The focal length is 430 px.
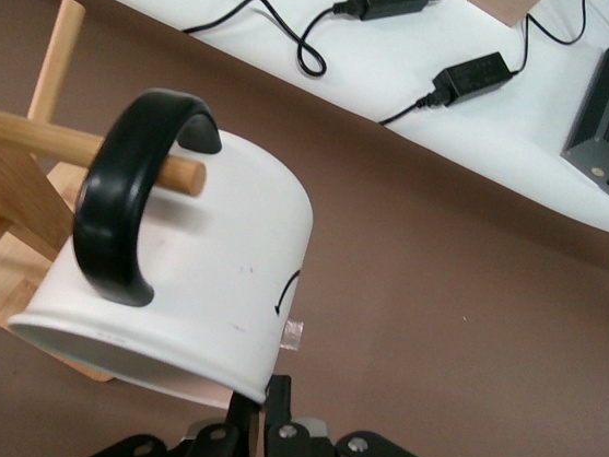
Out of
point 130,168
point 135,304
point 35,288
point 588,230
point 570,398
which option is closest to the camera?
point 130,168

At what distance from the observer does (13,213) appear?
0.186 meters

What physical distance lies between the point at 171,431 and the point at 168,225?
0.321 meters

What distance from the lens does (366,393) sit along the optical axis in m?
0.449

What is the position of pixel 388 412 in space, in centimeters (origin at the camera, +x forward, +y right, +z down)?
(45.1, 9.0, 19.8)

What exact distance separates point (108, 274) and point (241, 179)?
6.5 cm

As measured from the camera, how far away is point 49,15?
0.455m

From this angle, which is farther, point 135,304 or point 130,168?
point 135,304

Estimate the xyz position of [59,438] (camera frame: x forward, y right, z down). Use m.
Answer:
(0.356, -0.215, 0.184)

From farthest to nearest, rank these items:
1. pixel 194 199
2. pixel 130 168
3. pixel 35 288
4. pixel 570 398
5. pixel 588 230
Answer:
pixel 588 230
pixel 570 398
pixel 35 288
pixel 194 199
pixel 130 168

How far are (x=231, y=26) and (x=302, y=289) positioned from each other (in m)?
0.334

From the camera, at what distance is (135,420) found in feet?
1.237

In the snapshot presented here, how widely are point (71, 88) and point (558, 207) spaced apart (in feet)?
2.096

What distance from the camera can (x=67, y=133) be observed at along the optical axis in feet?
0.375

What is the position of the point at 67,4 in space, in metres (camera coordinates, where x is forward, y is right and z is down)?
(0.192, -0.109, -0.103)

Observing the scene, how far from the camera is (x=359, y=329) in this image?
1.530 ft

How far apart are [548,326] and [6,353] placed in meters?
0.605

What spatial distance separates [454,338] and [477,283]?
0.254 feet

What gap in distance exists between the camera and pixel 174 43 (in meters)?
0.489

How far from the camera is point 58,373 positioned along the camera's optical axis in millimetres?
369

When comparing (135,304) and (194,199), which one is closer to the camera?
(135,304)

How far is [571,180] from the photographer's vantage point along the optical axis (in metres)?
0.628
